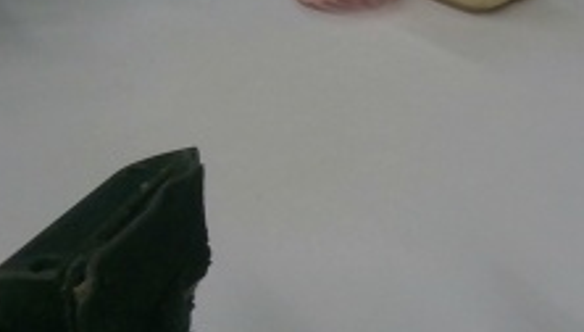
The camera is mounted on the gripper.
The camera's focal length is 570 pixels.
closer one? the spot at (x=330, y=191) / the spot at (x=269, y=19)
spot at (x=330, y=191)
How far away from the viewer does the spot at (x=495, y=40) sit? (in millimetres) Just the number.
323
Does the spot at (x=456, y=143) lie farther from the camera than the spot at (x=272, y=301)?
Yes
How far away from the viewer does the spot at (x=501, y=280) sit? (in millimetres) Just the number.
192
